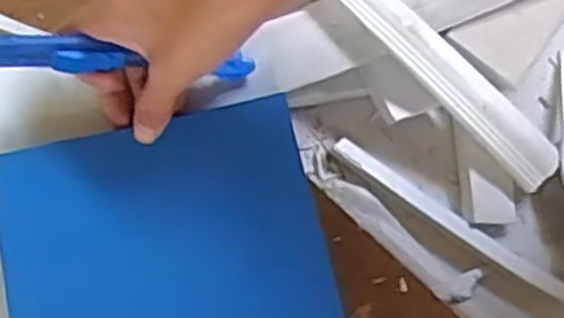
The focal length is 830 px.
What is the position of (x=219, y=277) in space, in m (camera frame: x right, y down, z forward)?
(-0.032, 0.060, 0.423)

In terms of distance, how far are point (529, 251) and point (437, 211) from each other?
0.060m

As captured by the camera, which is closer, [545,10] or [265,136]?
[265,136]

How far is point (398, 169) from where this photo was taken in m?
0.498

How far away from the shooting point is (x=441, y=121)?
0.512m

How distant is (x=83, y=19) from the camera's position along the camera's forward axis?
0.390 m

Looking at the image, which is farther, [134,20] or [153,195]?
[153,195]

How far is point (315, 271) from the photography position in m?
0.428

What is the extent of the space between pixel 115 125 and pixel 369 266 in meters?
0.149

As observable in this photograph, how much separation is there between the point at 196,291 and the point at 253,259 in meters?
0.033

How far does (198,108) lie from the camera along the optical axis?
1.436 feet

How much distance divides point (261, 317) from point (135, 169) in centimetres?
9.7

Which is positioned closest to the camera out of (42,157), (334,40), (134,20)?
(134,20)

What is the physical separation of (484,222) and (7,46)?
0.281m

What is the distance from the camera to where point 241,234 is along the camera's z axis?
0.426m

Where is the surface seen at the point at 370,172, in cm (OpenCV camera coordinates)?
(5.3, 0.8, 49.3)

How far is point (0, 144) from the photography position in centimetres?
42.3

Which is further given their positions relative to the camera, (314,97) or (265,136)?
(314,97)

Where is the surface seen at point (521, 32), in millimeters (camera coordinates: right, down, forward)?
(146, -77, 499)

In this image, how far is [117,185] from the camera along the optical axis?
0.415 m

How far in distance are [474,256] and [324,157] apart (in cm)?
10.7

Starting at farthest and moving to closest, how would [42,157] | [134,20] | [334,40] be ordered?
[334,40] → [42,157] → [134,20]

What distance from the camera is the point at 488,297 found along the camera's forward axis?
479 mm
